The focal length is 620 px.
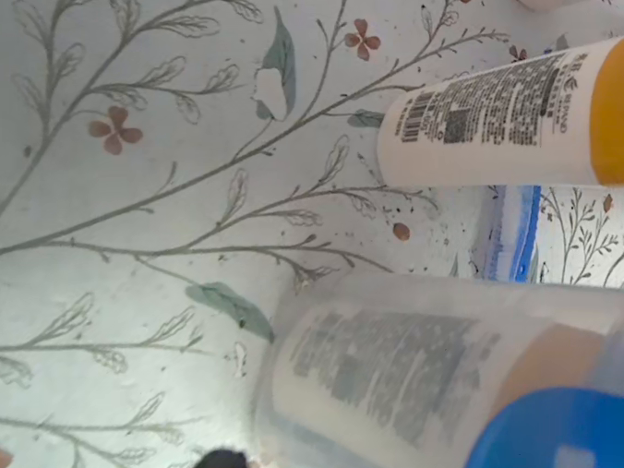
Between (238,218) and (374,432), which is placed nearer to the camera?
(374,432)

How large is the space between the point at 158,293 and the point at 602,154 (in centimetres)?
12.8

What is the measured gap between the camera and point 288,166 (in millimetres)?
213

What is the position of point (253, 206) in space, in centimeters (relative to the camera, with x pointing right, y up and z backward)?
(-1.6, 0.9, -20.9)

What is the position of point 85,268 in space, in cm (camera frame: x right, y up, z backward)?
(-5.6, -0.6, -19.2)

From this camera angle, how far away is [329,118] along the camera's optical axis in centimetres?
21.8

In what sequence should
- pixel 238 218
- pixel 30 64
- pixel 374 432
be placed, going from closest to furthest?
pixel 374 432, pixel 30 64, pixel 238 218

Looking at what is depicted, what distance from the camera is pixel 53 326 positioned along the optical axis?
0.190 m

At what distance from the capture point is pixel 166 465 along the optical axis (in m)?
0.203

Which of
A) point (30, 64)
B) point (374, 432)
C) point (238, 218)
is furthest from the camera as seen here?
point (238, 218)

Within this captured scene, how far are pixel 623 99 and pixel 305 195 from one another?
112 millimetres

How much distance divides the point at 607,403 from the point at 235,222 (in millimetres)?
132

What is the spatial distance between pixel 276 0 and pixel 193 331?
0.099m

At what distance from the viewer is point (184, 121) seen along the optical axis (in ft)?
0.653

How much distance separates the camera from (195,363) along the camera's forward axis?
205 millimetres

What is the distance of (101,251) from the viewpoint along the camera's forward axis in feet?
0.634

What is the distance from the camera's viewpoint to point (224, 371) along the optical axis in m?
0.209

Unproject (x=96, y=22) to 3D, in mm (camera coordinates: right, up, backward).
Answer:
(-56, 56, -188)

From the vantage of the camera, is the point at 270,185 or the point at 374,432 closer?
the point at 374,432

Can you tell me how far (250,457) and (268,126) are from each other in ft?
0.309

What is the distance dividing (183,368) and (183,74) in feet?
0.262

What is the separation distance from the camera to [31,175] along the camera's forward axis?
18.5cm

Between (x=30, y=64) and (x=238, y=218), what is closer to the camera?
(x=30, y=64)
